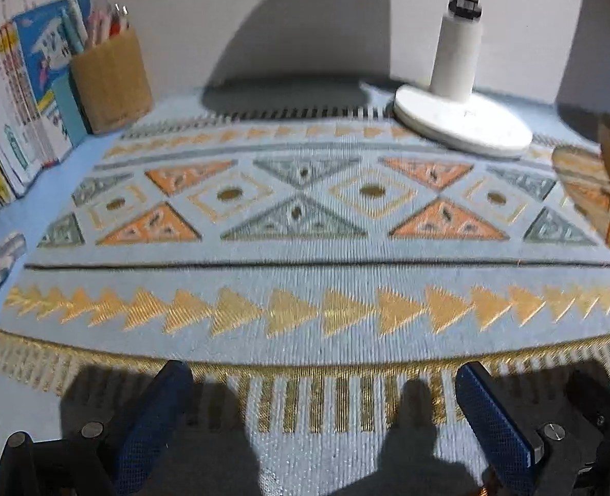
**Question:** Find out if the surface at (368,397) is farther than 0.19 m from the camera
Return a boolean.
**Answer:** False

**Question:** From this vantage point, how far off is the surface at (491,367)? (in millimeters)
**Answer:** 122 mm.

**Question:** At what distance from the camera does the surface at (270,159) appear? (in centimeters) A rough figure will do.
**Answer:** 24 cm.

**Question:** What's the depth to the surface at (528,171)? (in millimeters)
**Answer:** 237 mm.

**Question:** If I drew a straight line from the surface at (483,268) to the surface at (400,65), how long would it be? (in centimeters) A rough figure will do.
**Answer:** 31 cm.

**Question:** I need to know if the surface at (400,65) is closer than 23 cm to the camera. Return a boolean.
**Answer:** False

